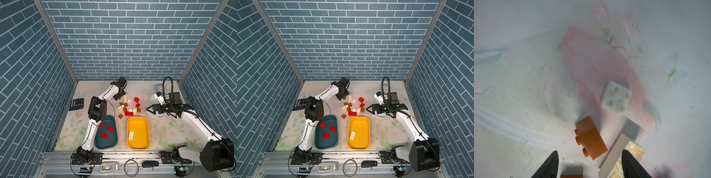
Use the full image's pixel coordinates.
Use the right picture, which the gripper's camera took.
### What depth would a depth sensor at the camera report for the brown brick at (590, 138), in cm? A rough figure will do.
~10 cm

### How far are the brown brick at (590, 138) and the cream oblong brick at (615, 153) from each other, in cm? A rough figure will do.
~5 cm

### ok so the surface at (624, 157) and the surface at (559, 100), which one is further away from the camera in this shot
The surface at (559, 100)

